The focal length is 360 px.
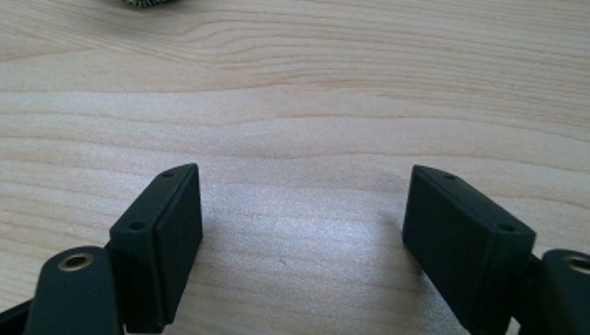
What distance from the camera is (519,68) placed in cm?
15.0

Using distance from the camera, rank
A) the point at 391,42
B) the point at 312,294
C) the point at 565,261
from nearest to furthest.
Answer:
1. the point at 565,261
2. the point at 312,294
3. the point at 391,42

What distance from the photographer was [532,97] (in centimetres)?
14.3

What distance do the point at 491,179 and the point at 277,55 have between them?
90mm

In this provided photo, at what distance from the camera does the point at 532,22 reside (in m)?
0.165

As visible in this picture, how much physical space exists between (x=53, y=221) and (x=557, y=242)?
0.503 ft

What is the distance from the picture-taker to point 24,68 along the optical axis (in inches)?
5.26

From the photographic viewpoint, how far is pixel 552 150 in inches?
5.15

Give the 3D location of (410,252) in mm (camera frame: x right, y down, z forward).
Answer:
(34, 25, 107)

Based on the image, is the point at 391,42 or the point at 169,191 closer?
the point at 169,191

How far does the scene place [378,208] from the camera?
114 mm

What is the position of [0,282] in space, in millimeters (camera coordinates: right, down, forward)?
(-82, 32, 94)

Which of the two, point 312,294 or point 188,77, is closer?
point 312,294

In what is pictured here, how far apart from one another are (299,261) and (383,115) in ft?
0.206

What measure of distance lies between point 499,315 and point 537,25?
0.147 meters

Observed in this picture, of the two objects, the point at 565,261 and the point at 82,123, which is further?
the point at 82,123

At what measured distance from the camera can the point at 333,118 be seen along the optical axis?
13.1 cm

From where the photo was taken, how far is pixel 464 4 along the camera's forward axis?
16.9 cm

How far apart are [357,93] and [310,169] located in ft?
0.126

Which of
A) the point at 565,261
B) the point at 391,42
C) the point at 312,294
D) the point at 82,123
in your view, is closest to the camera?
the point at 565,261

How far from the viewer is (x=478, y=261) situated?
6.8 cm

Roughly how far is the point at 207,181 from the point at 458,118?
0.092m

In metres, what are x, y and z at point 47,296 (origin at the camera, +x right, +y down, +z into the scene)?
(-0.037, 0.019, 0.051)
